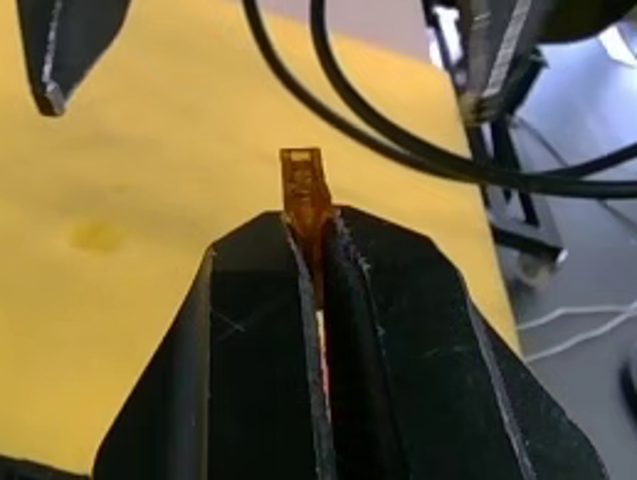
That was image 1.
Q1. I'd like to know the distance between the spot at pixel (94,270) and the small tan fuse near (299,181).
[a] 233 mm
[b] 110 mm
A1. [a] 233 mm

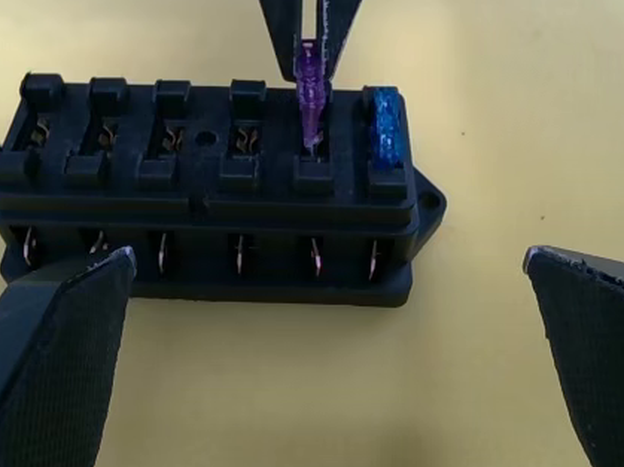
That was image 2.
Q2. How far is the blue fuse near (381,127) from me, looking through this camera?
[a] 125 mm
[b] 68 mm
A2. [a] 125 mm

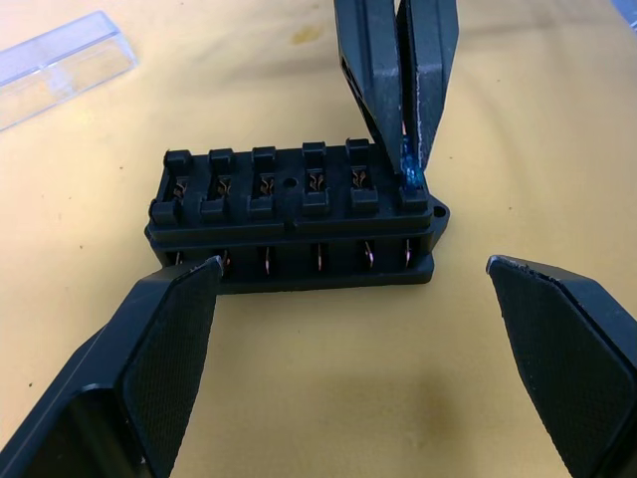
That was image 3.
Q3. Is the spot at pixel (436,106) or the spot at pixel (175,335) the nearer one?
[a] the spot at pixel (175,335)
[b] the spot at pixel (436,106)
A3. [a] the spot at pixel (175,335)

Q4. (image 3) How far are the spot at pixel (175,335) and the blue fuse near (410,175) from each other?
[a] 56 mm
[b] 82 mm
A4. [b] 82 mm

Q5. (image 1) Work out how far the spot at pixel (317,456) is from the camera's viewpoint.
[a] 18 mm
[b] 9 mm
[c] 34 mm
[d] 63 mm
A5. [d] 63 mm

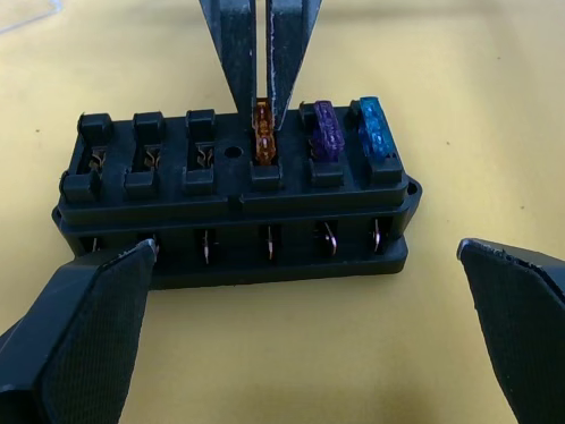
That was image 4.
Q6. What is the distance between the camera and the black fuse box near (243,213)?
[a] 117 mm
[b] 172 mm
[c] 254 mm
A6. [a] 117 mm

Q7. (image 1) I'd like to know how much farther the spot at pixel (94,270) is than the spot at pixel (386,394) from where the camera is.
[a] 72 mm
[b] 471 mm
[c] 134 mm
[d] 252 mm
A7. [d] 252 mm

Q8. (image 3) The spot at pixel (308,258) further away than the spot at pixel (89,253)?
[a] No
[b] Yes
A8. [a] No

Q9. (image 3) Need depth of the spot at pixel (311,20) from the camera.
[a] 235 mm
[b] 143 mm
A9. [a] 235 mm

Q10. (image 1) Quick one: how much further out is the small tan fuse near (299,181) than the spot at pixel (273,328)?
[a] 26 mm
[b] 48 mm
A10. [a] 26 mm

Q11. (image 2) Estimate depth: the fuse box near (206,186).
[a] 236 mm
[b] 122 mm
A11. [b] 122 mm

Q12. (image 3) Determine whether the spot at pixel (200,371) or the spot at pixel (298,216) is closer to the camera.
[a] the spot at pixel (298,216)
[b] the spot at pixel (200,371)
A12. [b] the spot at pixel (200,371)

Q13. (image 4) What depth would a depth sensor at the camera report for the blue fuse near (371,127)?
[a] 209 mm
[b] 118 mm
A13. [b] 118 mm

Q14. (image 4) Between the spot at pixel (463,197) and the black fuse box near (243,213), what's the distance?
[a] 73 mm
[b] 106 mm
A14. [a] 73 mm

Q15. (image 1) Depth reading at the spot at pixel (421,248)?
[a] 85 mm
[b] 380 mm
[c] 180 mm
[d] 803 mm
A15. [a] 85 mm

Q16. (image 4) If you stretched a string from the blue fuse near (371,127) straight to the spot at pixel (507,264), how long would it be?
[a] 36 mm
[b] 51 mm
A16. [b] 51 mm

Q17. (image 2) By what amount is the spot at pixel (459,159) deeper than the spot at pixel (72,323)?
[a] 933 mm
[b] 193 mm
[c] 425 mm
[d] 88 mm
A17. [d] 88 mm

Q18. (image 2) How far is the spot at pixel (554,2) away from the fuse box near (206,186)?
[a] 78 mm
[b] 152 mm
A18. [b] 152 mm

